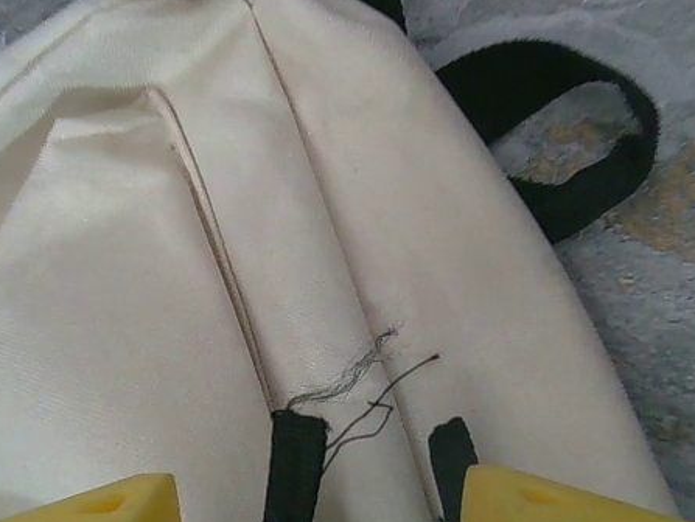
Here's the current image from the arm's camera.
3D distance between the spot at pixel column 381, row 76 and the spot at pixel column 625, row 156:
61 millimetres.
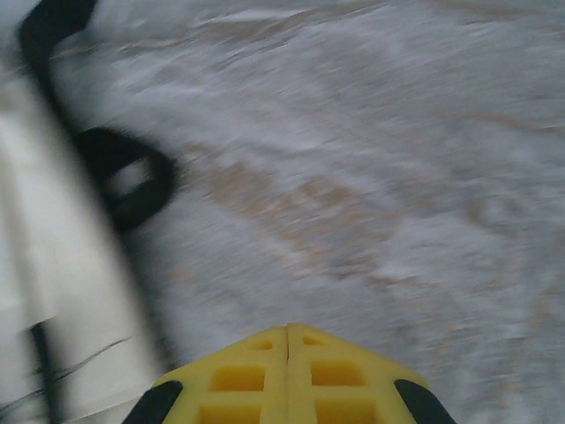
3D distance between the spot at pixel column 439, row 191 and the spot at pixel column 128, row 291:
149 millimetres.
